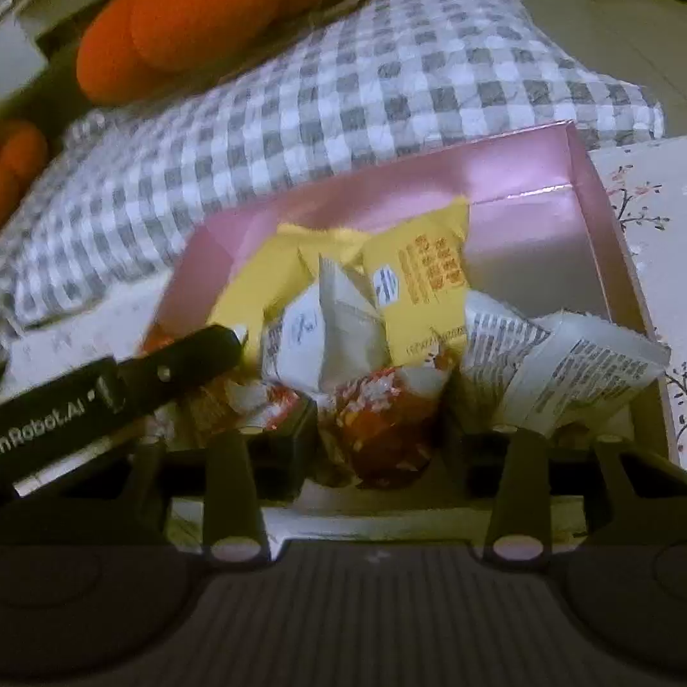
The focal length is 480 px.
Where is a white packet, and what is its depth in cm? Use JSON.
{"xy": [328, 339], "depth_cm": 17.9}
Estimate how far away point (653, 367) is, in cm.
13.1
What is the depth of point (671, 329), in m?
0.187
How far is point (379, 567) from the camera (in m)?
0.053
